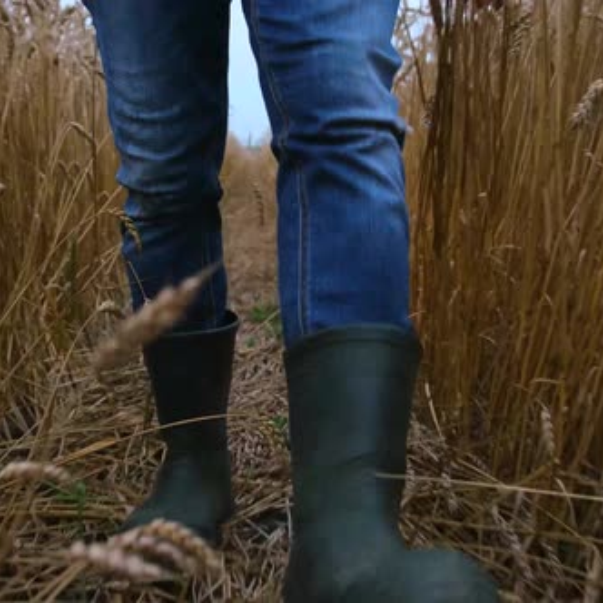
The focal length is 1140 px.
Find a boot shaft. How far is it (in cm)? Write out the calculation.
Pixel: (349, 418)
Edge pixels: (340, 511), (362, 326)
Size in pixels = √((362 − 340)² + (511 − 326)²) = 186 px
True size ≈ 21.3 cm
Depth = focal length × true size ÷ size in pixels = 1140 × 21.3 ÷ 186 = 130.5 cm
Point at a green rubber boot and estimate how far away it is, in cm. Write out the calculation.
Pixel: (197, 442)
Edge pixels: (187, 525), (197, 333)
Size in pixels = √((197 − 187)² + (525 − 333)²) = 192 px
True size ≈ 29.6 cm
Depth = focal length × true size ÷ size in pixels = 1140 × 29.6 ÷ 192 = 175.8 cm
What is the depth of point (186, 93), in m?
1.613
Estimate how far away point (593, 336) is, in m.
1.450
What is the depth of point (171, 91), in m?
1.598
